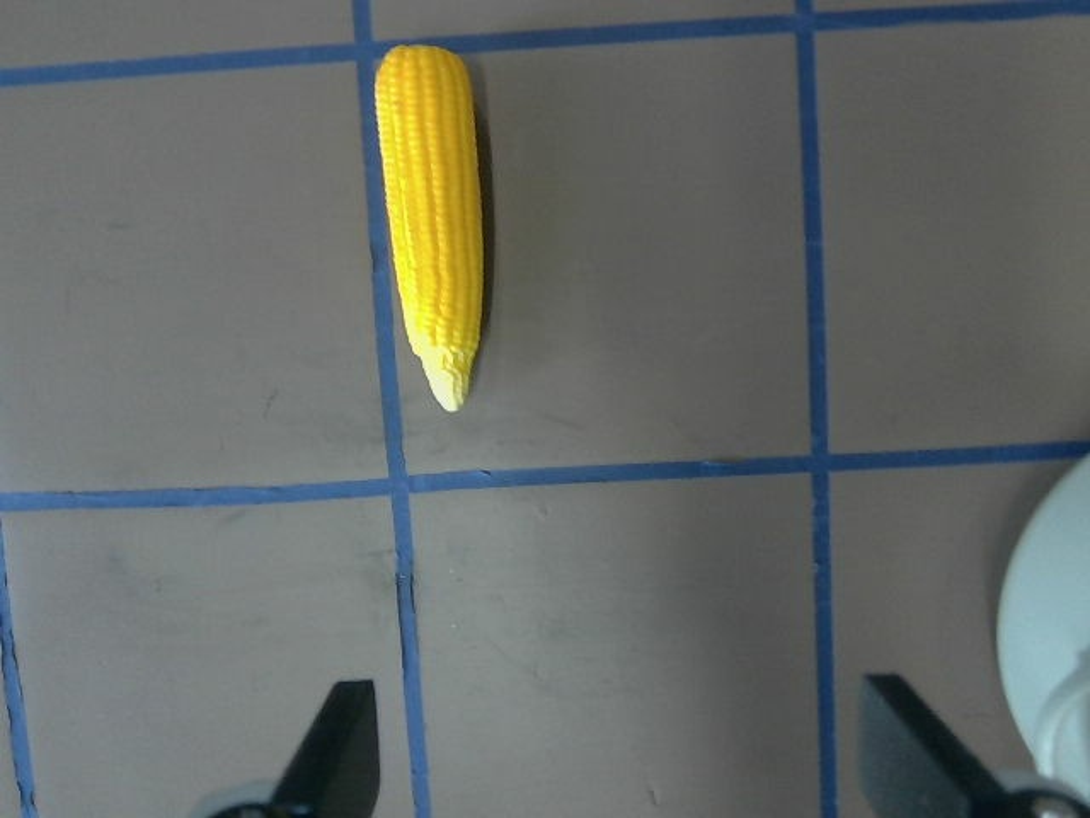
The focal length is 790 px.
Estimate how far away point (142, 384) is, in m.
0.45
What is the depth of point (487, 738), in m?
0.47
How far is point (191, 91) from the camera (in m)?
0.44
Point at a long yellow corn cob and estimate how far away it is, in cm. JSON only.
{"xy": [421, 84], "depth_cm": 39.7}
